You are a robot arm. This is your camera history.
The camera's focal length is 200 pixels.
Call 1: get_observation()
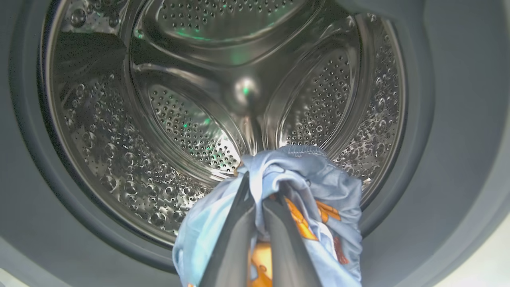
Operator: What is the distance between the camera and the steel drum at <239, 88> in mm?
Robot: 413 millimeters.
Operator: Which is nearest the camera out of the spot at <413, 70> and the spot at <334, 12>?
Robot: The spot at <413, 70>.
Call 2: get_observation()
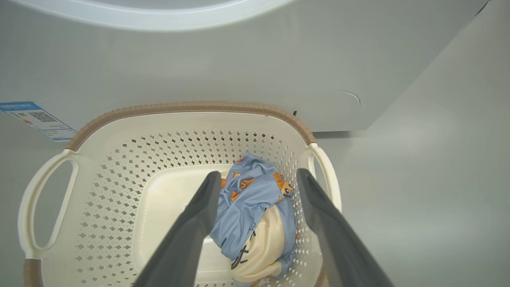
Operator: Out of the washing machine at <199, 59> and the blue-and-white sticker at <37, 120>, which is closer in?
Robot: The washing machine.
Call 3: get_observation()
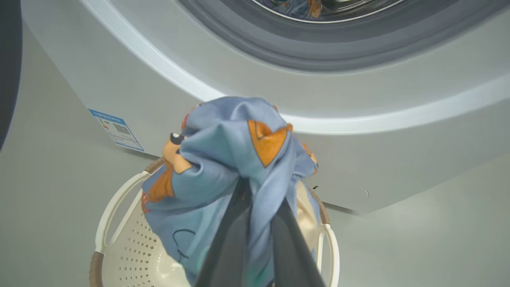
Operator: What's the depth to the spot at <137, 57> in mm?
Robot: 219 millimeters.
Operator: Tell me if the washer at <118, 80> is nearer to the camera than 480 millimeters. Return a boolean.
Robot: True
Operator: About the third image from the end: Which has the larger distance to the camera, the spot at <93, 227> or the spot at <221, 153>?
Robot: The spot at <221, 153>.
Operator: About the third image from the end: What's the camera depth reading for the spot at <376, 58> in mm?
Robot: 350 millimeters.
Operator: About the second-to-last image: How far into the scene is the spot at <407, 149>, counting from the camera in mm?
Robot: 450 millimeters.
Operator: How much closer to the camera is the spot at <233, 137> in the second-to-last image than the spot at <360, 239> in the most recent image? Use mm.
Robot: 191 millimeters.
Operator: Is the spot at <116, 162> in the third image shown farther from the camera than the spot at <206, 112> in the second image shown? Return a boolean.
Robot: True
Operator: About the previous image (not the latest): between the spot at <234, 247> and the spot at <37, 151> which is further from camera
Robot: The spot at <37, 151>.
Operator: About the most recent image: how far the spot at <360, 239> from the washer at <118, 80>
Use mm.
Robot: 589 millimeters.
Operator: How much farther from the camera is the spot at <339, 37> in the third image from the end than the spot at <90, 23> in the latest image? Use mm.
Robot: 176 millimeters.
